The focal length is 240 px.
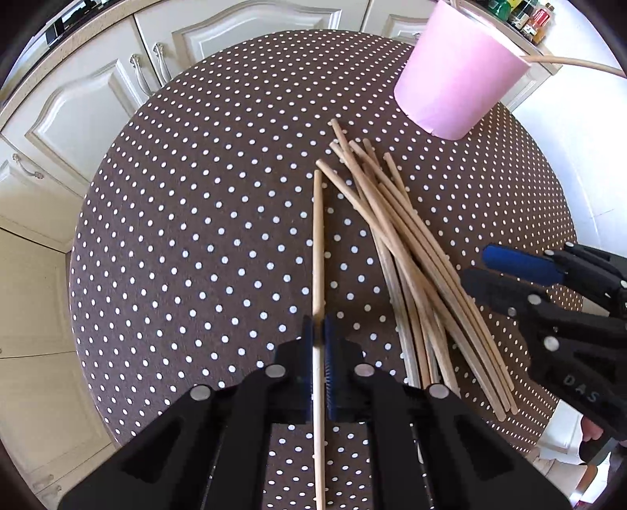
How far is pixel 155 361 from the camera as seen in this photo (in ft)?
0.372

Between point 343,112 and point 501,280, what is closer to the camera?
point 501,280

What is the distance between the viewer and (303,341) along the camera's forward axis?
9.9cm

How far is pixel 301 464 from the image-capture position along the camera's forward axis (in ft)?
0.368

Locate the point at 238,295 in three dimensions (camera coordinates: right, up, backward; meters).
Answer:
(-0.042, -0.018, -0.128)

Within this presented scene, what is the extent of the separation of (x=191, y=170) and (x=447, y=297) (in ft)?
0.607

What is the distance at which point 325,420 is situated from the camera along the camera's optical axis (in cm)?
12.1

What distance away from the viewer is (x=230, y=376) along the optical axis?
119mm

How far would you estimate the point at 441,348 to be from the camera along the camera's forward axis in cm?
12.6

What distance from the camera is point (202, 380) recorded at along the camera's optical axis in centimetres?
11.6

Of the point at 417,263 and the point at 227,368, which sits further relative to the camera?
the point at 417,263

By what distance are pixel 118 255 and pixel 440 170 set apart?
0.791ft

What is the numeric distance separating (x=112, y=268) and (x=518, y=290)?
23.6 cm

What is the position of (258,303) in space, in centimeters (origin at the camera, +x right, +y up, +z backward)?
(-3.1, -2.2, -12.9)

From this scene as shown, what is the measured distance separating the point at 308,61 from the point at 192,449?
0.272 meters

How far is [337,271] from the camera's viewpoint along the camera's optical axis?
13.8 centimetres

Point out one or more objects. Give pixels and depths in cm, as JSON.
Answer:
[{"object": "single stick", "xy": [317, 243], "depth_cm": 13.4}]

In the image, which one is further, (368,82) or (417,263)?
(368,82)
